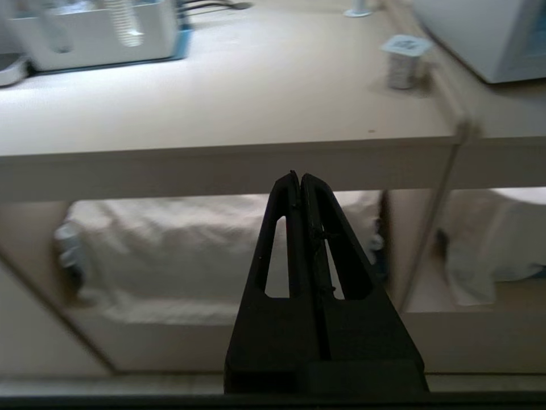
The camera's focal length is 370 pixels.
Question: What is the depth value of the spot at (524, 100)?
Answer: 540 millimeters

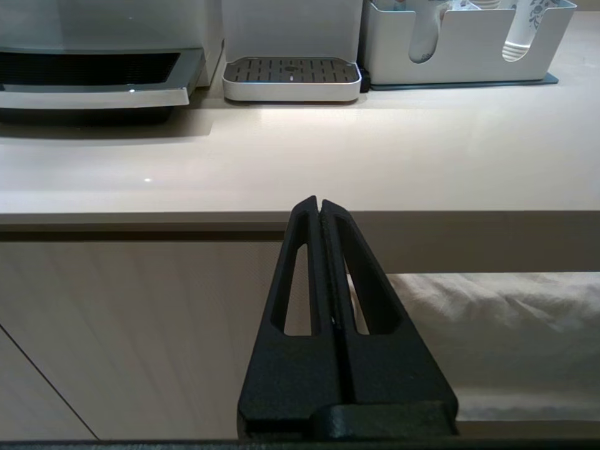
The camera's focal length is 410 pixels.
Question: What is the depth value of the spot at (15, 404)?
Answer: 657 millimeters

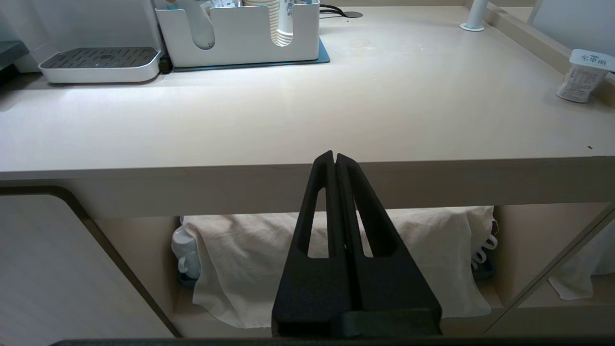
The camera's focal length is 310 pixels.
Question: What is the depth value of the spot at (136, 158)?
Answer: 392 millimeters

